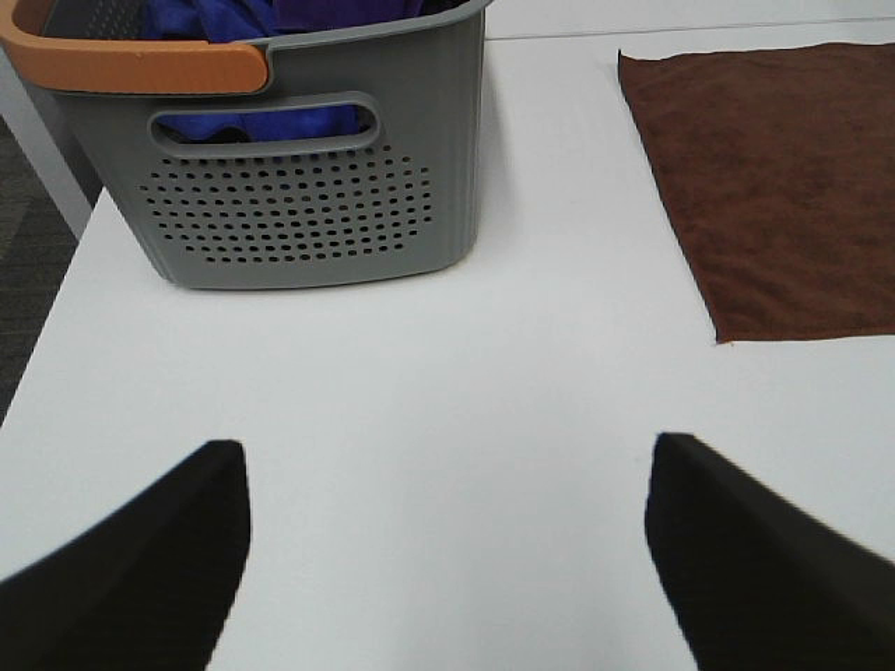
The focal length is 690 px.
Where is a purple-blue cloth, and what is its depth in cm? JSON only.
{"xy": [318, 122], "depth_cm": 38.0}
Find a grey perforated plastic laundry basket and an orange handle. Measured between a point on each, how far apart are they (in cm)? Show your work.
Grey perforated plastic laundry basket: at (374, 203), depth ≈ 41.8 cm
Orange handle: at (104, 66), depth ≈ 32.9 cm
Offset across the image ≈ 12.8 cm
Depth offset = 41.8 - 32.9 = 8.9 cm
Straight-line distance = √(offset across the image² + depth offset²) = √(12.8² + 8.9²) = 15.6 cm
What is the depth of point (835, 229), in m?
0.501
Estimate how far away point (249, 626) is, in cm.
34.3
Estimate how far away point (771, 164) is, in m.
0.548
